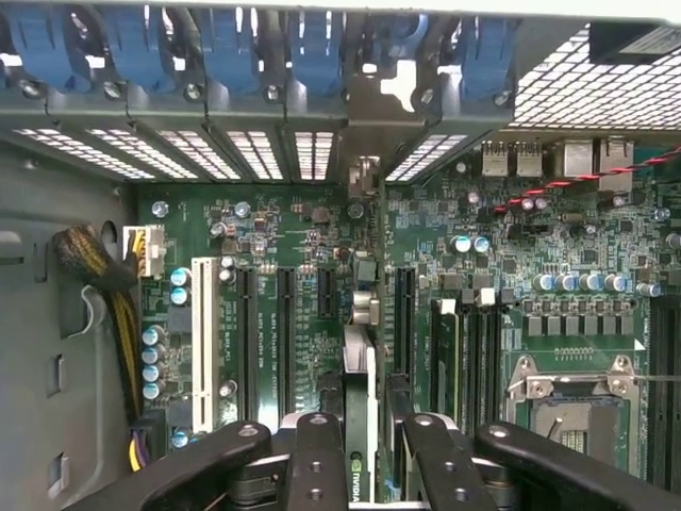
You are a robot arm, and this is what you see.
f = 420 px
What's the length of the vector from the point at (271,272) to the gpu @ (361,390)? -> 9.8 centimeters
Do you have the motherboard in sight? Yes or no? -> yes
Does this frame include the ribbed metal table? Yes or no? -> no
